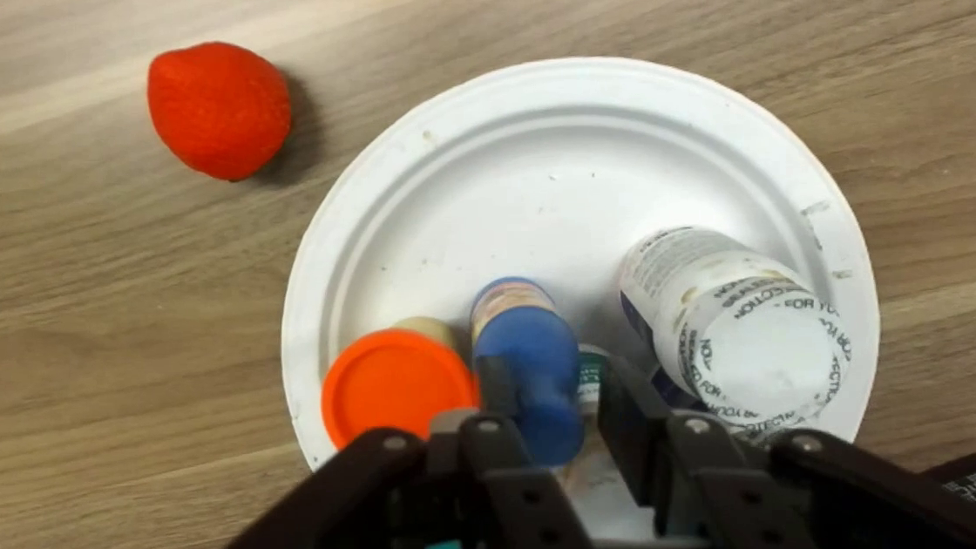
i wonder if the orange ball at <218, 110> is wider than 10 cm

No.

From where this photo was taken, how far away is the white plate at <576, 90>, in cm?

21.0 cm.

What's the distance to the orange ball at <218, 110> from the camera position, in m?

0.198 m.

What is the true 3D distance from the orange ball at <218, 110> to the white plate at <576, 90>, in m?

0.115 m.

